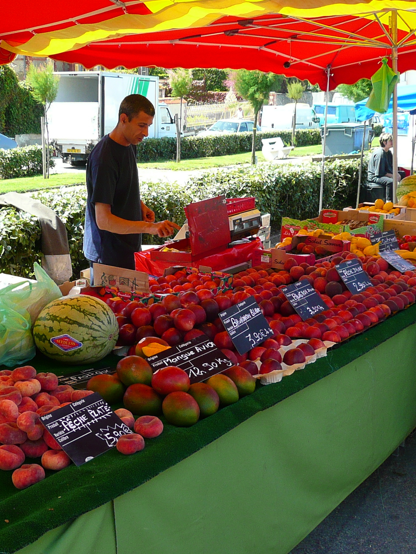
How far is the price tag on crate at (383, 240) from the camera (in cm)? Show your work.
Edges: (371, 242), (397, 238)
Physical size ≈ 17.3 cm
Size in pixels = sqrt((397 - 371)^2 + (242 - 238)^2) = 26 px
Focal length ≈ 630 px
Distance = focal length * physical size / size in pixels = 630 * 17.3 / 26 = 419.2 cm
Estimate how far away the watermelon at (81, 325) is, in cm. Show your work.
Edges: (33, 329), (118, 329)
Physical size ≈ 31.5 cm
Size in pixels = 118 - 33 = 85 px
Distance = focal length * physical size / size in pixels = 630 * 31.5 / 85 = 233.5 cm
